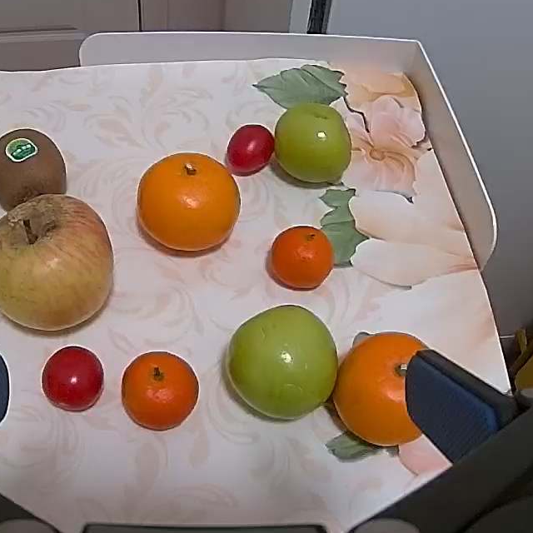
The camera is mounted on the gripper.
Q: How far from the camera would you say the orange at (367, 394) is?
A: About 0.283 m.
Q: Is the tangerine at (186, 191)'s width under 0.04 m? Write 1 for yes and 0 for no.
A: 0
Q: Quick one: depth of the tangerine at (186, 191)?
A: About 0.352 m.
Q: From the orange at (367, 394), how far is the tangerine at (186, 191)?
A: About 0.150 m.
